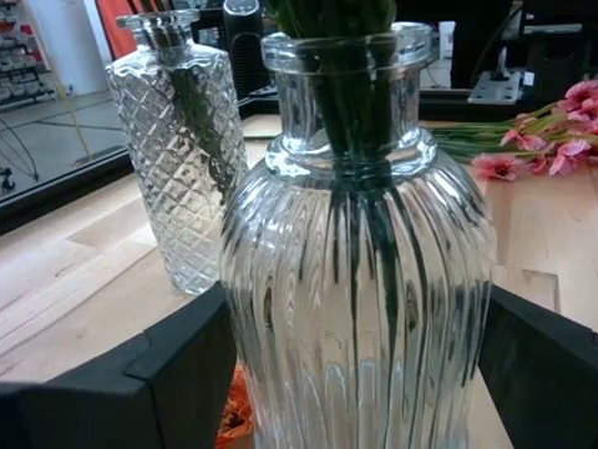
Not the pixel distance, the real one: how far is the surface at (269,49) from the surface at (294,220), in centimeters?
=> 3.0 cm.
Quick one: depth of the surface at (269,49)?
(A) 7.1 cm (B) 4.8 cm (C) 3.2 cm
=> A
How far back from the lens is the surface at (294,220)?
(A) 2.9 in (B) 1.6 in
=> A
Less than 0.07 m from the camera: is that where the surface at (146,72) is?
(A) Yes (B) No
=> B
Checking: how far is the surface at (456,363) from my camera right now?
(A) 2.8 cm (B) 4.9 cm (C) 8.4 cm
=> C
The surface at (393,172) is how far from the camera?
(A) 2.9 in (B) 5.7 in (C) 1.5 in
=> A
